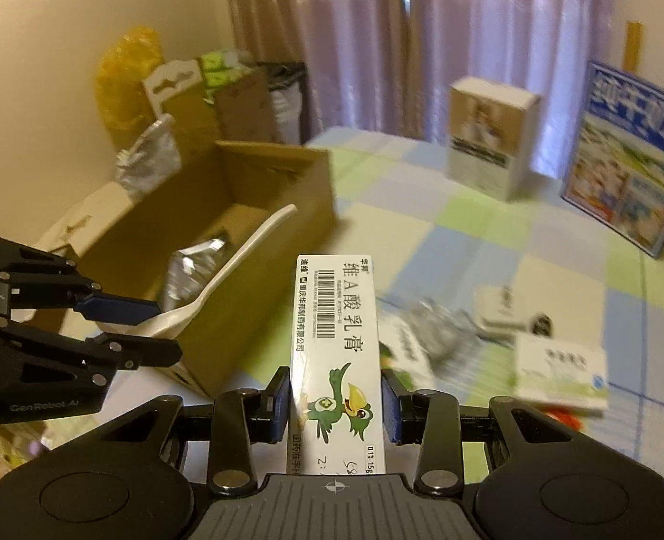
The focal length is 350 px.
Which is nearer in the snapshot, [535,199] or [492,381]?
[492,381]

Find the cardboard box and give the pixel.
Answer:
(222,228)

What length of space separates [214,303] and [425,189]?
17.19 inches

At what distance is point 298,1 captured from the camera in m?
1.36

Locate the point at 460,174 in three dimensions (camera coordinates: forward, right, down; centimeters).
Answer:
(60.6, 23.4, -17.7)

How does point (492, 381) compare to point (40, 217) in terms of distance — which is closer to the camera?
point (492, 381)

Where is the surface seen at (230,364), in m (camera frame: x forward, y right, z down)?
(0.378, -0.115, 0.106)

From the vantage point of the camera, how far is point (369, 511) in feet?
0.16

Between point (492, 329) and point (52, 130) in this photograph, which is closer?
point (492, 329)

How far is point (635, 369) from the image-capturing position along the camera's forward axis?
0.31 meters

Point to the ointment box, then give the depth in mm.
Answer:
[336,342], 136 mm

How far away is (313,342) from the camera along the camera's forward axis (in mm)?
136

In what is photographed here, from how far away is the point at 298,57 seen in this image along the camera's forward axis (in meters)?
1.60

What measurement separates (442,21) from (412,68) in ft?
0.86

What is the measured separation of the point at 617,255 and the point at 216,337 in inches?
24.10

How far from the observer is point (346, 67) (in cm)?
149.4

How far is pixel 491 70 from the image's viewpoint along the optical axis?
3.935 feet

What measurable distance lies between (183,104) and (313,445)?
132.6cm

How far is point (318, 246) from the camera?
52.3cm
